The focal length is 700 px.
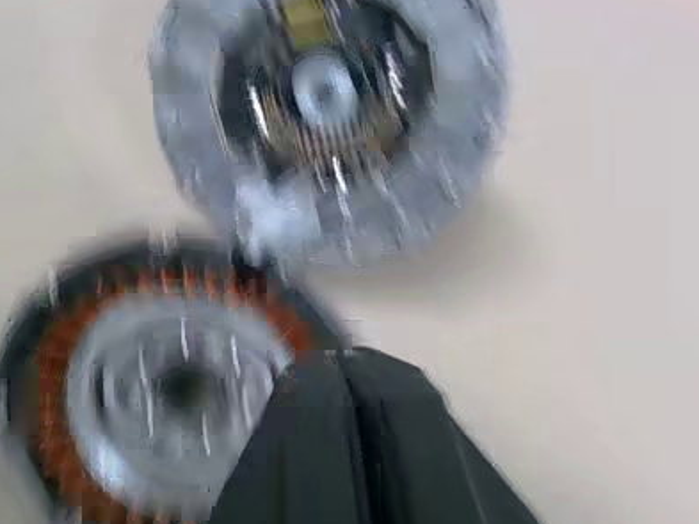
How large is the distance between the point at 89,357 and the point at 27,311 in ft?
0.067

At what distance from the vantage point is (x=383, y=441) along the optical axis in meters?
0.071

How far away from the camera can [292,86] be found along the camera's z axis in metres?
0.199

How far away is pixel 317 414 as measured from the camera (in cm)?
7.4

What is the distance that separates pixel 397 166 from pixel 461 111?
0.023 meters

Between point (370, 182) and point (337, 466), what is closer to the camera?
point (337, 466)

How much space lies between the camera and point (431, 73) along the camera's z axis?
8.02 inches

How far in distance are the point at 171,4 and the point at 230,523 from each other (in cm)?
15.7

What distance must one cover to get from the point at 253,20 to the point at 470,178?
0.076 metres

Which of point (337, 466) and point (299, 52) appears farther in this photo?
point (299, 52)

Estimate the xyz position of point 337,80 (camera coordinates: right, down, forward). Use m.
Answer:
(-0.003, -0.051, 0.201)

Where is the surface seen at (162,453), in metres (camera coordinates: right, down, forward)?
(-0.043, 0.045, 0.160)

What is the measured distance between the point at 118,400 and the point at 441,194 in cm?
10.8

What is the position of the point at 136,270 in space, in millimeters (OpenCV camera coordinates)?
(-58, 3, 188)

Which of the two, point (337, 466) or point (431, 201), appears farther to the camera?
point (431, 201)

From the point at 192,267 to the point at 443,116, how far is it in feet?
0.273

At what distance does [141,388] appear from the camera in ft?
0.549

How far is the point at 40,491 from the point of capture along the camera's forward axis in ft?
0.472

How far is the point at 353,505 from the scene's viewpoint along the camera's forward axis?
0.207 ft

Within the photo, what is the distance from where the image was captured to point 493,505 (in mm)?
67

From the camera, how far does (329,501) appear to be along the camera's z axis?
0.063 meters
